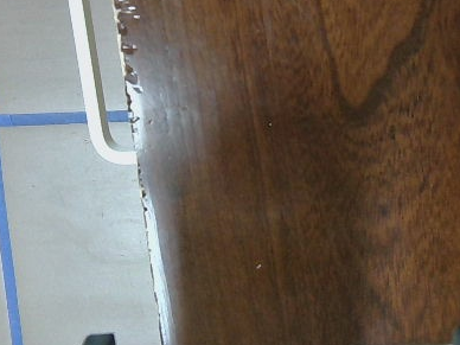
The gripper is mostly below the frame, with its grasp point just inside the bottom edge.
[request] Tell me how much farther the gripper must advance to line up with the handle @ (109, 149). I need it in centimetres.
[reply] 14.6 cm
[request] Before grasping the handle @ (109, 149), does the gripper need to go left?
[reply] Yes
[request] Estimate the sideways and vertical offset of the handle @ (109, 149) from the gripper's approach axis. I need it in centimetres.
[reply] 8.4 cm to the left, 3.9 cm up
